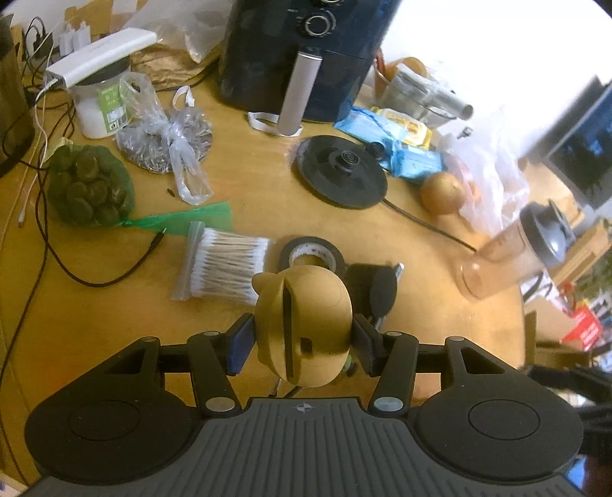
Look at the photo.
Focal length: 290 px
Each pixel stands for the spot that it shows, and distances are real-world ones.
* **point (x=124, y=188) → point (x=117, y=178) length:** 18 millimetres.
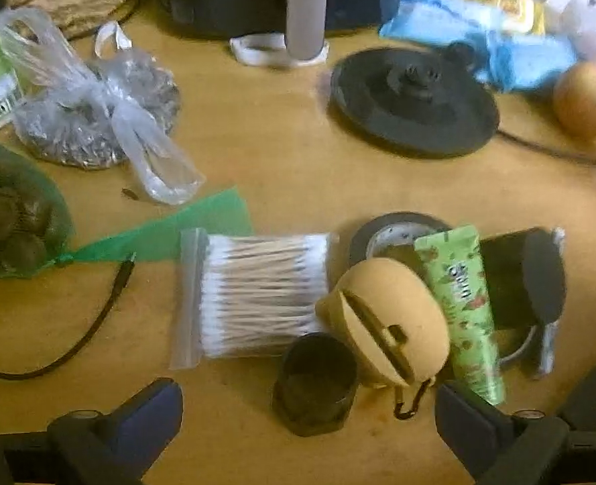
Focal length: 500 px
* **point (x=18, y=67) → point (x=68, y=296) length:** 204 millimetres.
